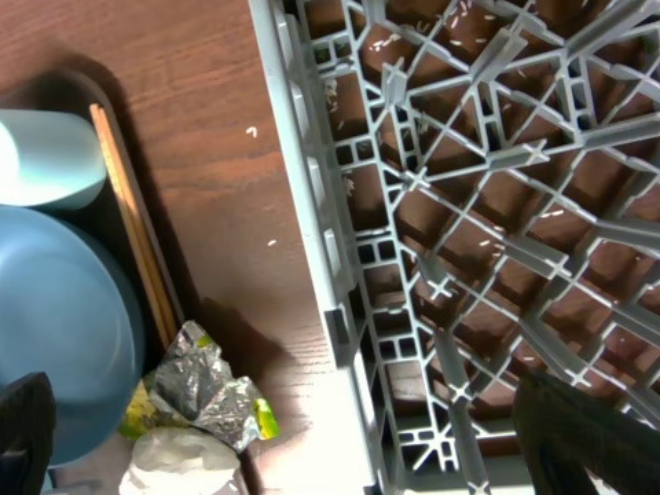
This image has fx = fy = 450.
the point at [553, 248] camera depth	30 centimetres
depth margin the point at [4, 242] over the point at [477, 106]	6 centimetres
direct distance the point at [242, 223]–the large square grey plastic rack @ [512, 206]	18 centimetres
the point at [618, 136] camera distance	27 centimetres
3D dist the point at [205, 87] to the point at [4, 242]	21 centimetres
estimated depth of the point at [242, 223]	33 centimetres
